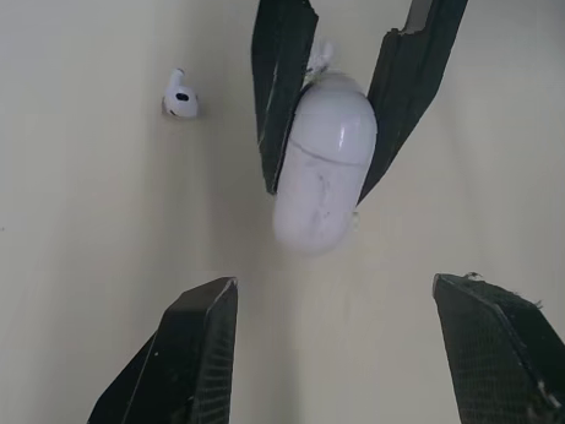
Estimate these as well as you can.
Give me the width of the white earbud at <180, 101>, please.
Something like 1.4 cm.
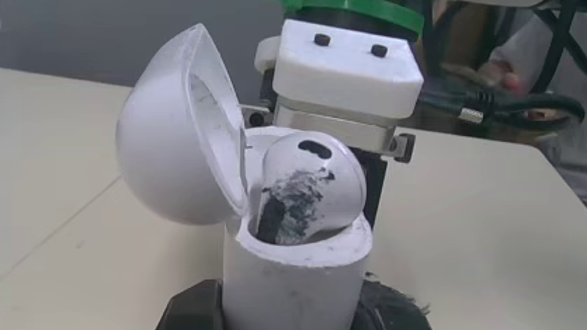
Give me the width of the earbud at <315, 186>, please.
Something like 1.4 cm.
